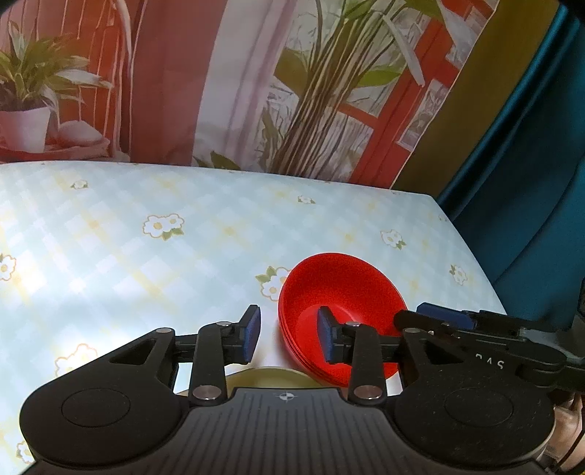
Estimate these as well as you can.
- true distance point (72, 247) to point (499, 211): 69.1 centimeters
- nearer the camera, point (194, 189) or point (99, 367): point (99, 367)
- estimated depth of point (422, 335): 9.0 centimeters
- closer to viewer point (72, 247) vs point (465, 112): point (72, 247)
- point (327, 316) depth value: 13.3 centimeters
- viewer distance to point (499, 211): 43.3 centimeters
